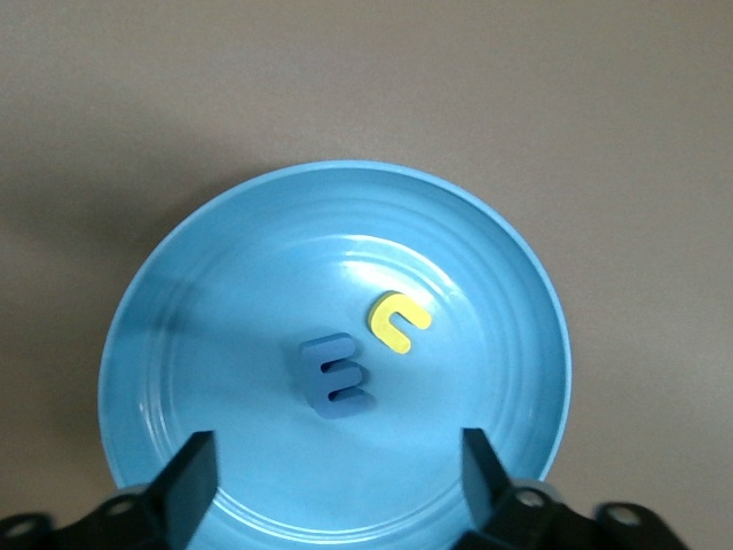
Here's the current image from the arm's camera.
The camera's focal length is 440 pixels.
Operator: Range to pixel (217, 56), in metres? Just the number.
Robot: 0.179
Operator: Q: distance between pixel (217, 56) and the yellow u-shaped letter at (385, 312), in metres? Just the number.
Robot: 0.126
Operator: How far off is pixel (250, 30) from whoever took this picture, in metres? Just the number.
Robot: 0.179
